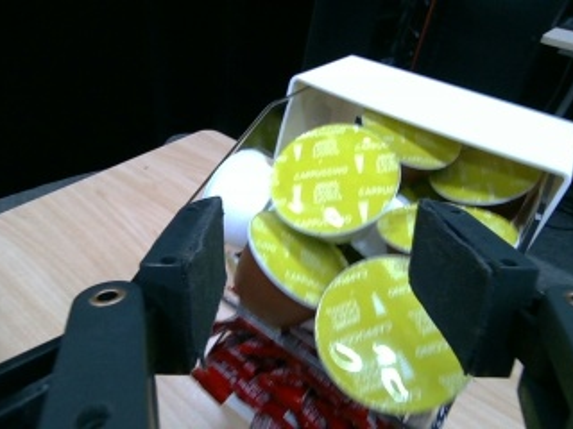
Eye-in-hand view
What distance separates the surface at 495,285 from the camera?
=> 2.7 inches
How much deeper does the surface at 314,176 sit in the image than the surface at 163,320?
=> 3.4 inches
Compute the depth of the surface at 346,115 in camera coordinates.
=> 9.3 inches
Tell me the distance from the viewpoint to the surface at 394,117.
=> 7.1 inches
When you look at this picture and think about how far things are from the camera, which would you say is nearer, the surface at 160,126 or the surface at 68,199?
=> the surface at 68,199
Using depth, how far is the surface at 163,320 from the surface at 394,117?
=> 5.8 inches
